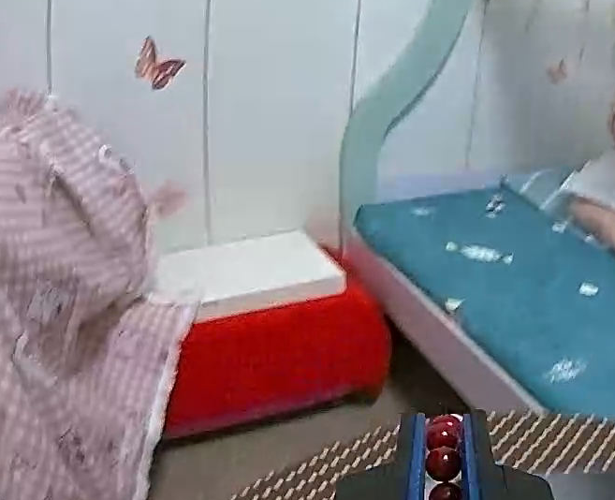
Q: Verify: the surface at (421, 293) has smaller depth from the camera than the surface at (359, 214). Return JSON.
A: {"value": true}
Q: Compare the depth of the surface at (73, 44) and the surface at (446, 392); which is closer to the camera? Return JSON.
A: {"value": "surface at (73, 44)"}
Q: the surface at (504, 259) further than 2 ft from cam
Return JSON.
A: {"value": true}
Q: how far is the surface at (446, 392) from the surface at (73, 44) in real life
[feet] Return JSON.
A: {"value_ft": 4.4}
